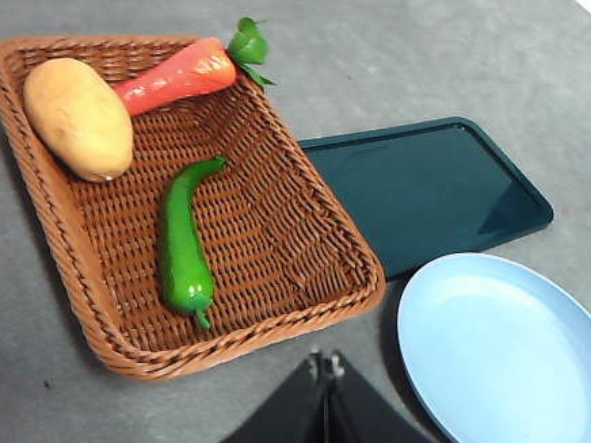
> For this image, determine the depth of the potato at x=79, y=118.
42.0 centimetres.
> Tell me the distance between the camera and pixel x=75, y=180.
45.7 centimetres.
> Are the camera and the dark-green pepper at x=183, y=245 more than 30 centimetres apart?
Yes.
> Which of these two is further from the camera: the red-orange carrot at x=176, y=73, the brown wicker basket at x=90, y=289?
The red-orange carrot.
> Can you tell how far pixel x=464, y=106 is from the camera?
72.9 centimetres.
> how far apart the brown wicker basket at x=90, y=289 and pixel x=464, y=106
52.6 centimetres.
